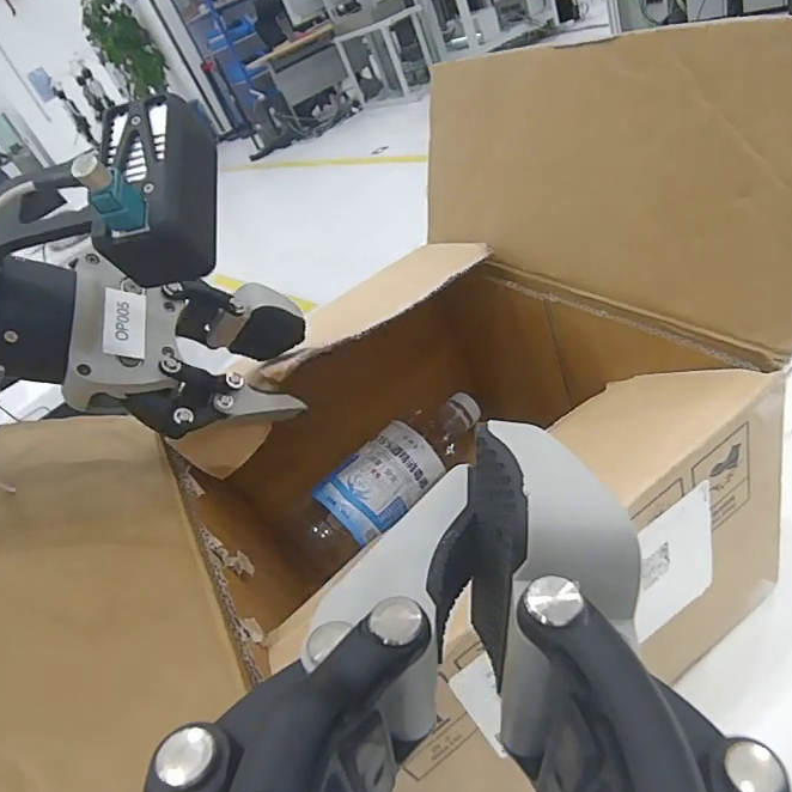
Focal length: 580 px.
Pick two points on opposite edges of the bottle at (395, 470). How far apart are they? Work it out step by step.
Real size ≈ 15.8 cm
Opposite edges: (306, 547), (476, 402)
Apparent size = √((476 - 306)² + (547 - 402)²) = 223 px
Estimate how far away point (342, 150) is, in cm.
420.2
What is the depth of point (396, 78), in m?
4.77
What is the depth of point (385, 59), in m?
4.73
